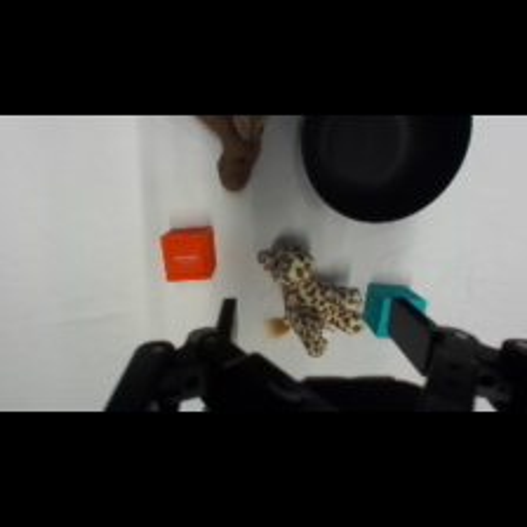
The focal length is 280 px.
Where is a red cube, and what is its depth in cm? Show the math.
Pixel: (189, 252)
Edges: (186, 230), (191, 279)
Size in pixels = sqrt((191 - 186)**2 + (279 - 230)**2) = 49 px
Real size ~ 5.9 cm
Depth = focal length * real size / size in pixels = 280 * 5.9 / 49 = 33.7 cm
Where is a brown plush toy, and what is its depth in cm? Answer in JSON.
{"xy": [238, 147], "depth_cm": 31.1}
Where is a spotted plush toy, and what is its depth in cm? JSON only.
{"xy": [309, 297], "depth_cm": 35.6}
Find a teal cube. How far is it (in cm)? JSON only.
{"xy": [382, 307], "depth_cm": 35.9}
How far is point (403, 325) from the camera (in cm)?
13.6
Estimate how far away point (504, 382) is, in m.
0.10
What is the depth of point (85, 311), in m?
0.41
